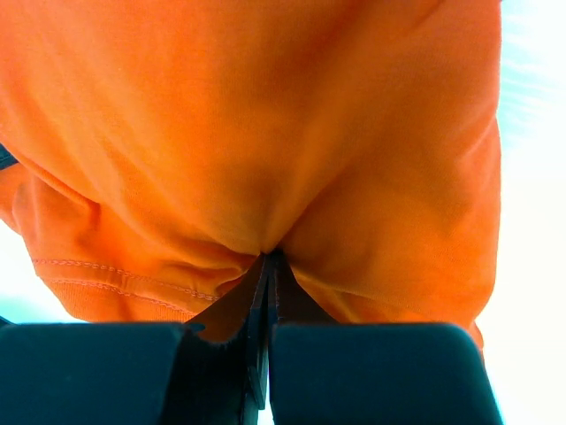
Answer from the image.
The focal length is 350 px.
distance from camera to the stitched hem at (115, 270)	16.6 cm
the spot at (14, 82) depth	13.4 cm
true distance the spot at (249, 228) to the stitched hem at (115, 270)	8.3 cm
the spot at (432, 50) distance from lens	8.5 cm
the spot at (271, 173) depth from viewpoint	11.2 cm
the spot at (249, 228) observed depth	12.4 cm
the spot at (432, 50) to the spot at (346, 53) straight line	2.1 cm
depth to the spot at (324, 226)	11.8 cm
